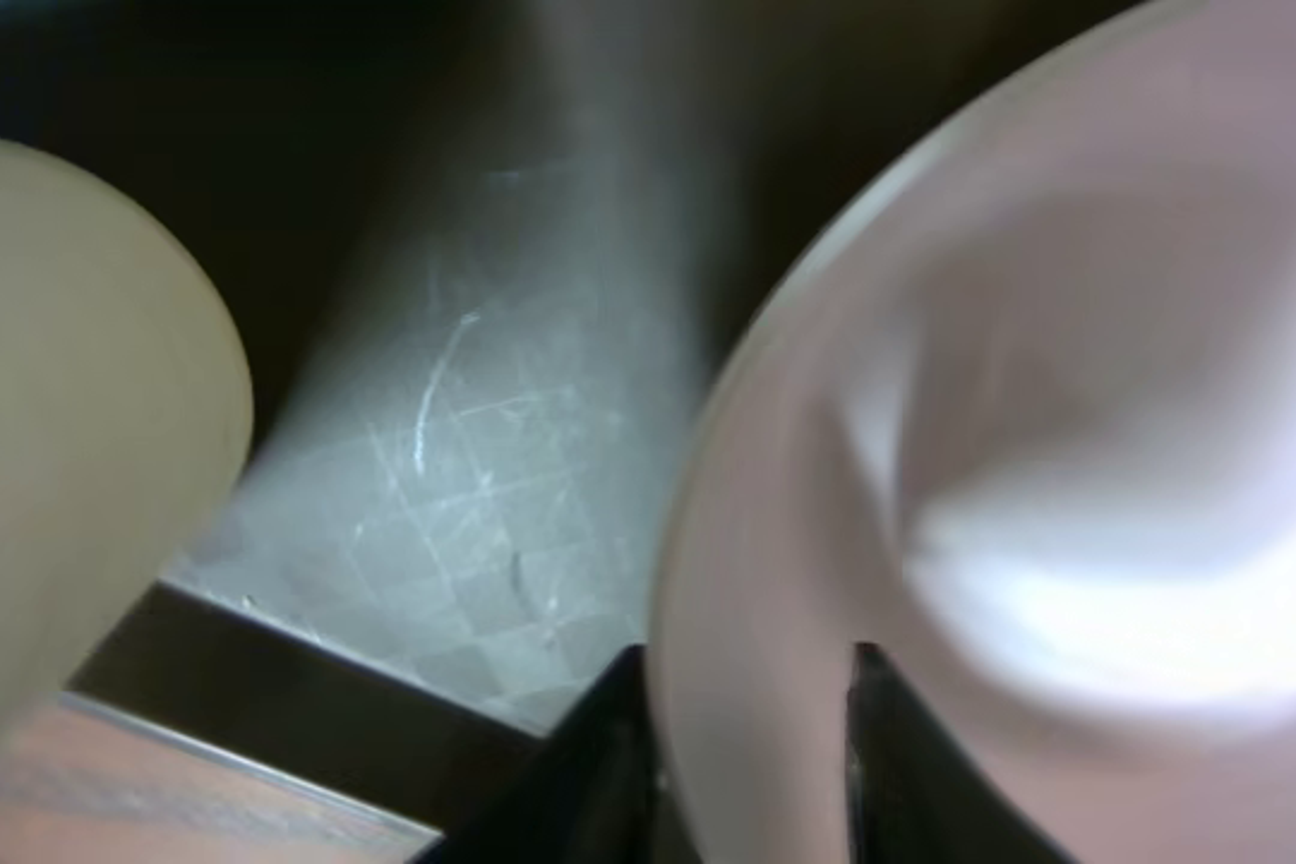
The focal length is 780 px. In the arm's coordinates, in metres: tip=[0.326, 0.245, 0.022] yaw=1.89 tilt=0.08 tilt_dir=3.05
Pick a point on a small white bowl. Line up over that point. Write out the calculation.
Small white bowl: pixel (1134, 433)
Where the gripper would land: (736, 619)
Gap right in the image: about 0.053 m
Gap up in the image: about 0.029 m
Image right, in the arm's axes = (cos(yaw), sin(yaw)) = (cos(1.89), sin(1.89)) = (-0.314, 0.949)
Image up, in the arm's axes = (-sin(yaw), cos(yaw)) = (-0.949, -0.314)
Move = gap right * image right + gap up * image up = 0.053 * (-0.314, 0.949) + 0.029 * (-0.949, -0.314) = (-0.044, 0.041) m
Goal = tip + move = (0.326, 0.245) + (-0.044, 0.041) = (0.282, 0.286) m
Length of the move = sqrt((-0.044)^2 + 0.041^2) = 0.060 m
Already lined up (within 0.02 m)? 0.060 >= 0.02, so no
